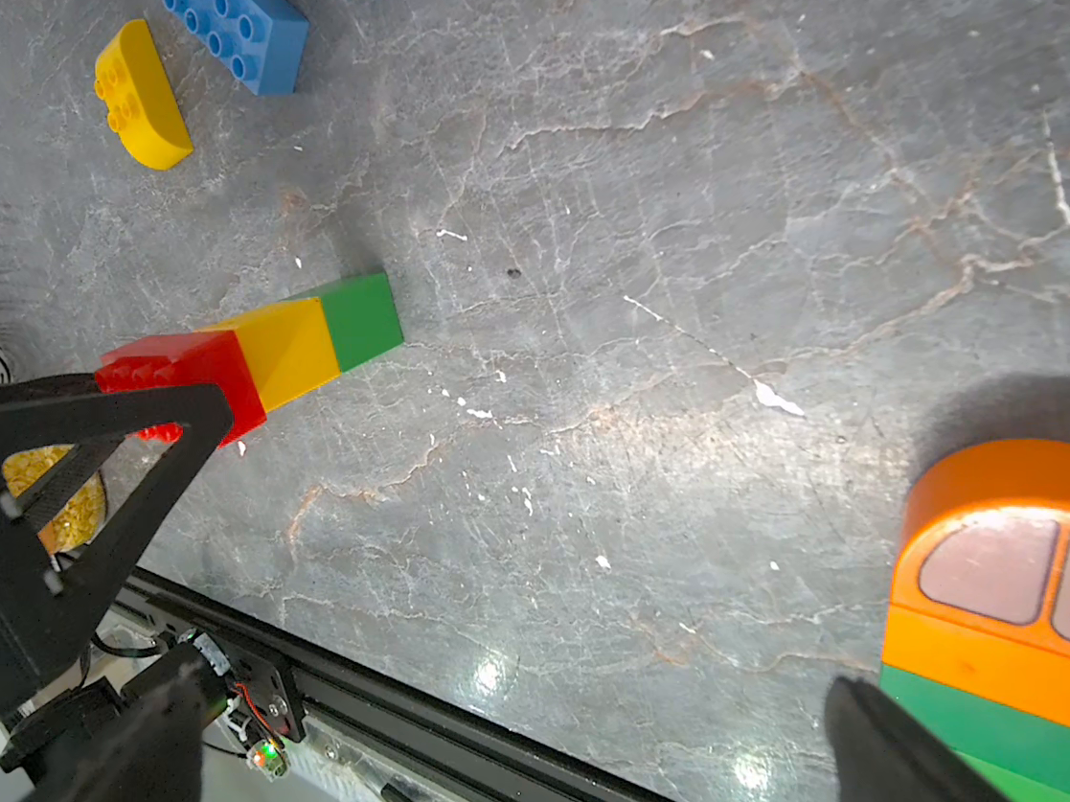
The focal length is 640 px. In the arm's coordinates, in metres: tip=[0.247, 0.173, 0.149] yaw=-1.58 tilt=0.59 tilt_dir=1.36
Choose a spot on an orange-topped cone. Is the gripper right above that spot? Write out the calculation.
Orange-topped cone: pixel (1049, 623)
Going straight down, the gripper lands at: (769, 383)
Error right in the picture: about 0.076 m
Error up in the picture: about -0.030 m
Picture right, in the arm's axes = (cos(yaw), sin(yaw)) = (cos(-1.58), sin(-1.58)) = (-0.009, -1.000)
Picture up, in the arm's axes = (-sin(yaw), cos(yaw)) = (1.000, -0.009)
Move = error right * picture right + error up * picture up = 0.076 * (-0.009, -1.000) + (-0.030) * (1.000, -0.009) = (-0.031, -0.076) m
New position = tip + move = (0.247, 0.173) + (-0.031, -0.076) = (0.216, 0.097) m
Length of the move = sqrt((-0.031)^2 + (-0.076)^2) = 0.082 m
Lined up (within 0.02 m)? 0.082 >= 0.02, so no
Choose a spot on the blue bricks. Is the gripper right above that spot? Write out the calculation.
Blue bricks: pixel (232, 10)
Going straight down, the gripper lands at: (769, 383)
Error right in the picture: about -0.218 m
Error up in the picture: about 0.110 m
Picture right, in the arm's axes = (cos(yaw), sin(yaw)) = (cos(-1.58), sin(-1.58)) = (-0.009, -1.000)
Picture up, in the arm's axes = (-sin(yaw), cos(yaw)) = (1.000, -0.009)
Move = error right * picture right + error up * picture up = -0.218 * (-0.009, -1.000) + 0.110 * (1.000, -0.009) = (0.112, 0.217) m
New position = tip + move = (0.247, 0.173) + (0.112, 0.217) = (0.359, 0.390) m
Length of the move = sqrt(0.112^2 + 0.217^2) = 0.244 m
Lined up (within 0.02 m)? 0.244 >= 0.02, so no
